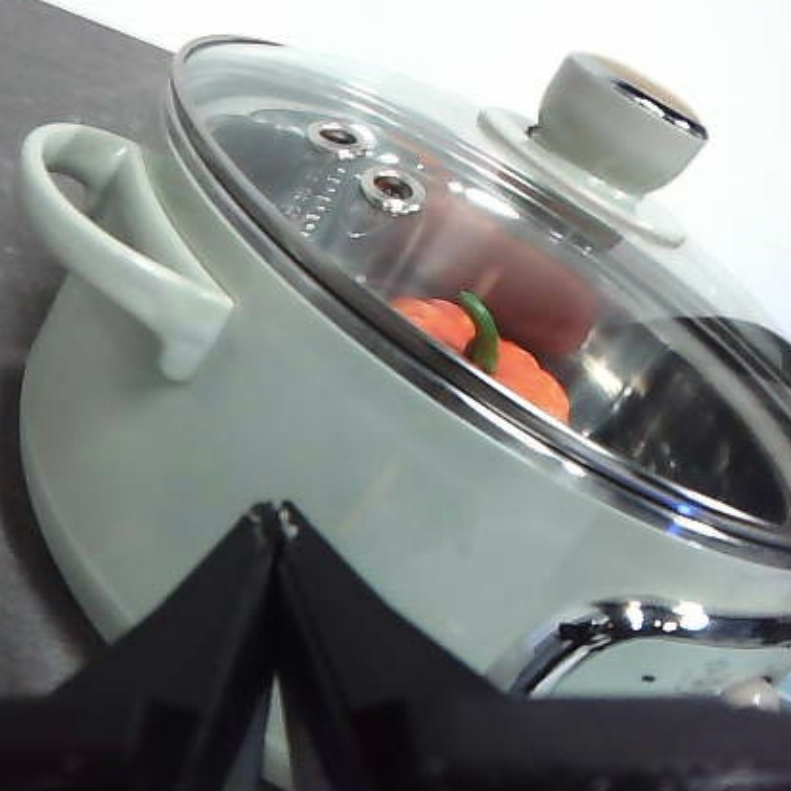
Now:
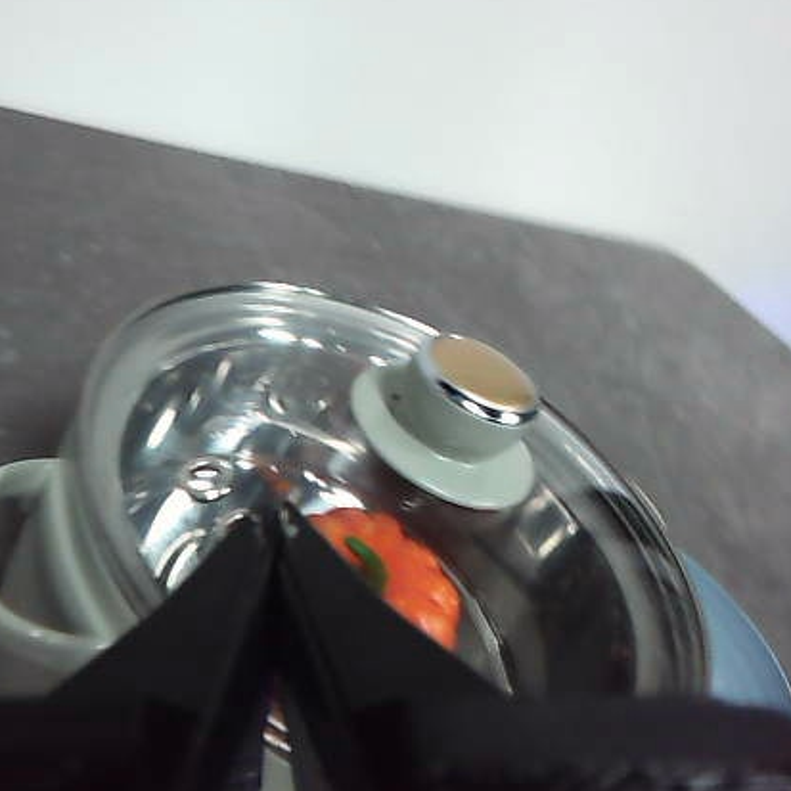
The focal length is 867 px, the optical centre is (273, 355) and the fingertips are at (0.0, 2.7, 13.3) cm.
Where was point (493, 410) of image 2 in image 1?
[673, 113]
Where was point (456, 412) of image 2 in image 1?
[630, 111]
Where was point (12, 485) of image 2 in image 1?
[83, 156]
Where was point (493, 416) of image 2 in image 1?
[672, 119]
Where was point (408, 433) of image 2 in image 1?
[559, 156]
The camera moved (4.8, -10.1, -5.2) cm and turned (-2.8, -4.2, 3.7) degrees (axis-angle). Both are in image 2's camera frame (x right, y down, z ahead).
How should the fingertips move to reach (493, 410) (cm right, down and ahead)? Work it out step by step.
In image 1: (673, 113)
Lens distortion: small
Corrected for the turn = (673, 113) rotated by (2.8, 4.2, -3.7) degrees = (741, 28)
Disparity in y = 28 − 410 = -382 px
Pixels from centre = 28 − 355 = -327 px
Depth = (focal length × move down − pixels from centre × move ahead) ÷ disparity = (867 × (-10.1) − (-327) × (-5.2)) ÷ (-382) = (-8756.7 − 1700.4) ÷ (-382) = -10457.1 ÷ (-382) = 27.4 cm
Right of the camera = (x − centre x) × depth ÷ focal length = (493 − 273) × 27.4 ÷ 867 = 7.0 cm
Down from the camera = (y − centre y) × depth ÷ focal length = (410 − 355) × 27.4 ÷ 867 = 1.7 cm
Offset = (right, down, depth) − fingertips = (7.0, 1.7, 27.4) − (0.0, 2.7, 13.3) = (7.0, -1.0, 14.1) cm
Between the fingers? no
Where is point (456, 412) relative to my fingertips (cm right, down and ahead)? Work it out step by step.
In image 1: (630, 111)
Lens distortion: small
Corrected for the turn = (630, 111) rotated by (2.8, 4.2, -3.7) degrees = (694, 30)
Disparity in y = 30 − 412 = -382 px
Pixels from centre = 30 − 355 = -325 px
Depth = (focal length × move down − pixels from centre × move ahead) ÷ disparity = (867 × (-10.1) − (-325) × (-5.2)) ÷ (-382) = (-8756.7 − 1690) ÷ (-382) = -10446.7 ÷ (-382) = 27.3 cm
Right of the camera = (x − centre x) × depth ÷ focal length = (456 − 273) × 27.3 ÷ 867 = 5.8 cm
Down from the camera = (y − centre y) × depth ÷ focal length = (412 − 355) × 27.3 ÷ 867 = 1.8 cm
Offset = (right, down, depth) − fingertips = (5.8, 1.8, 27.3) − (0.0, 2.7, 13.3) = (5.8, -0.9, 14.0) cm
Between the fingers? no
